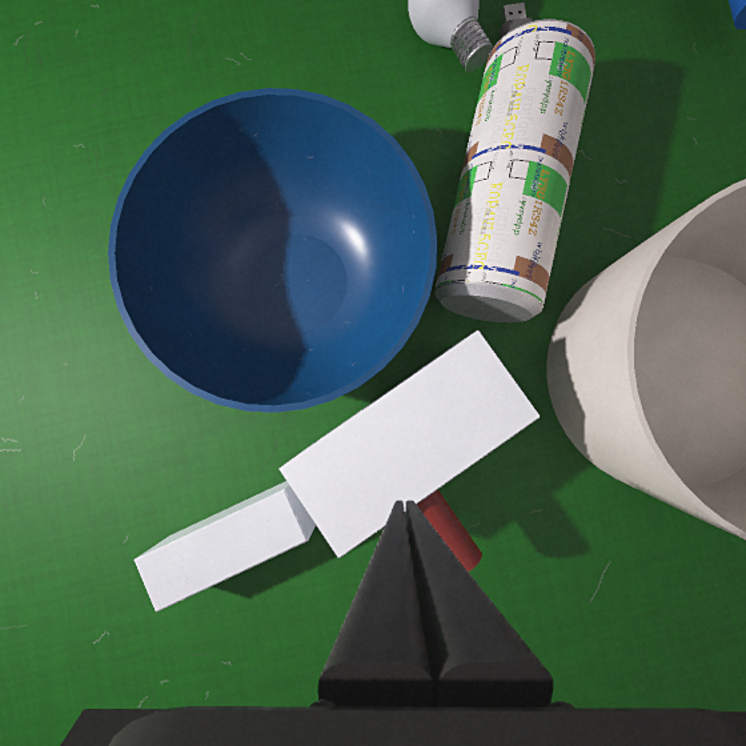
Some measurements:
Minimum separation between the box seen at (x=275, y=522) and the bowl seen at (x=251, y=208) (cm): 4.2
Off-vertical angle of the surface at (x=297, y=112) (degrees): 8
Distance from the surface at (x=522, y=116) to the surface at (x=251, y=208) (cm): 14.3
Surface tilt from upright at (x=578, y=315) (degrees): 4
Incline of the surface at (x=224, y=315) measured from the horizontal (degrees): 40
